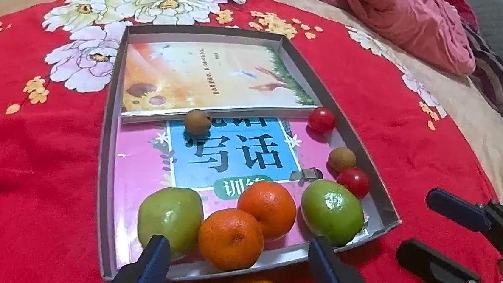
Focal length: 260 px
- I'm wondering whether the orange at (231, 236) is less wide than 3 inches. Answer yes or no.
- Yes.
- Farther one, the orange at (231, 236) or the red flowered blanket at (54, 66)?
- Looks like the red flowered blanket.
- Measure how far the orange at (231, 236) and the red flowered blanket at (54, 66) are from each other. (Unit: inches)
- Best guess: 11.3 inches.
